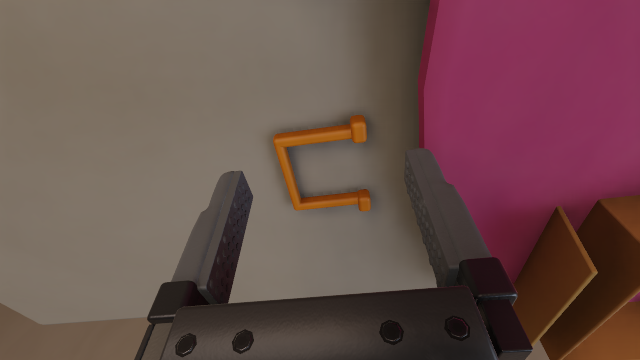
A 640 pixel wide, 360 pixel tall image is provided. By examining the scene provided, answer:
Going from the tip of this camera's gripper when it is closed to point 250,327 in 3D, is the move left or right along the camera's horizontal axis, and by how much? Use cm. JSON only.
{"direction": "left", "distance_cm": 1.7}

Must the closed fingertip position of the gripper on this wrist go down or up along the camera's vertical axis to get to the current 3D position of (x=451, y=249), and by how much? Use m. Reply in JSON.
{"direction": "down", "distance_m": 0.022}

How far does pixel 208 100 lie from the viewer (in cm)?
18.8

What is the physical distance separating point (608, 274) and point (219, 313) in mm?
242

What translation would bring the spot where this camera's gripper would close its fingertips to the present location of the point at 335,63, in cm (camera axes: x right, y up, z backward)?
(0.7, 6.6, -4.3)

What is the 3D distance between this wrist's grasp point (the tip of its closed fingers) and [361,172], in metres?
0.10

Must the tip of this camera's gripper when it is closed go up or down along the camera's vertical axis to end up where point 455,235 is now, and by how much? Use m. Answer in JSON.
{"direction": "down", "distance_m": 0.019}

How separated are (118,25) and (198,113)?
0.197 feet

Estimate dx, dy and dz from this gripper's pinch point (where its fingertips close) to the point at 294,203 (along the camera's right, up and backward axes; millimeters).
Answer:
(-22, -21, -107)

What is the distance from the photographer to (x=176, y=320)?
0.07 metres

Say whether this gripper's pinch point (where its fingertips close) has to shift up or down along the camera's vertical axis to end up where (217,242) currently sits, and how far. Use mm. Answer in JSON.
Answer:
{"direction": "down", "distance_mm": 23}

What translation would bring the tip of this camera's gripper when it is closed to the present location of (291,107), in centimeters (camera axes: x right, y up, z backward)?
(-2.0, 4.5, -6.1)

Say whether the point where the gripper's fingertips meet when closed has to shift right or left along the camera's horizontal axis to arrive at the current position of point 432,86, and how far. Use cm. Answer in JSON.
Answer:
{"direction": "right", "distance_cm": 5.3}

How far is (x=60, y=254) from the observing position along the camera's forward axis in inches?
11.81

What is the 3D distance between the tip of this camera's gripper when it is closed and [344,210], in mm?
132

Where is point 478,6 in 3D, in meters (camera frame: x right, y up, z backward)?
(0.063, 0.069, -0.117)

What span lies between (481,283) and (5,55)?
0.849 feet

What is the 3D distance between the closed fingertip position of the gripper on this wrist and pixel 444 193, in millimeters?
51

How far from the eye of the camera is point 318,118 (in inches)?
7.76

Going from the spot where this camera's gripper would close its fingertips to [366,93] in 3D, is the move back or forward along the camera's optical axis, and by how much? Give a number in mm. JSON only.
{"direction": "forward", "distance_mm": 55}
